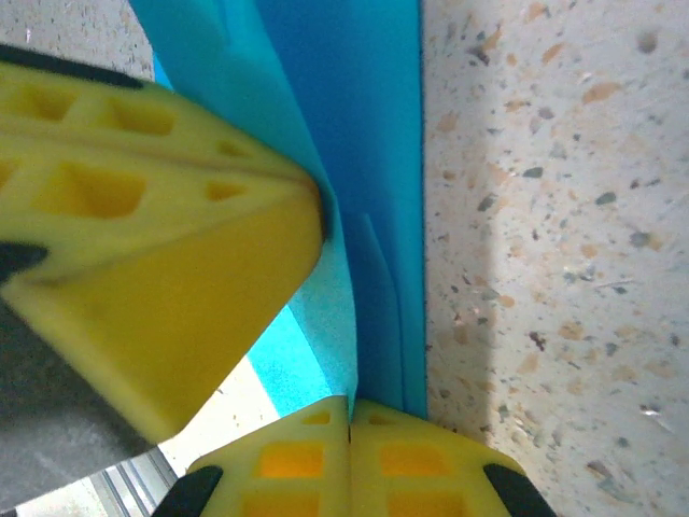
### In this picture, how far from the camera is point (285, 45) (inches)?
~2.8 in

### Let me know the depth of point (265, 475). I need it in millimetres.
~66 mm

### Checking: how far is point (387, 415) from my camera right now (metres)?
~0.081 m

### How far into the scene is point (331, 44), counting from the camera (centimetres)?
~6.9 cm

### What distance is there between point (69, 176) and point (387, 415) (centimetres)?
~6.5 cm

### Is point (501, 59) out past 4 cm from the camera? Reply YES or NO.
YES

